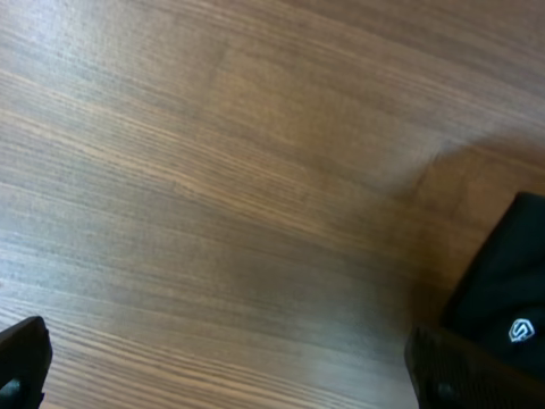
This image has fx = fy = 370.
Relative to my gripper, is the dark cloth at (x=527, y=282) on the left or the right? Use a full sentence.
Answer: In the photo, the dark cloth at (x=527, y=282) is found to the right of the gripper.
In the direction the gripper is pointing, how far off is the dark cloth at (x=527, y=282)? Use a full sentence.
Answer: Projected onto the approach axis, the distance from the fingertips to the dark cloth at (x=527, y=282) comes to 136 mm.
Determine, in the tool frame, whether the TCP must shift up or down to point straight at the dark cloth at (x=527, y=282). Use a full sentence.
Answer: In the tool frame, the vertical direction toward the dark cloth at (x=527, y=282) is down.
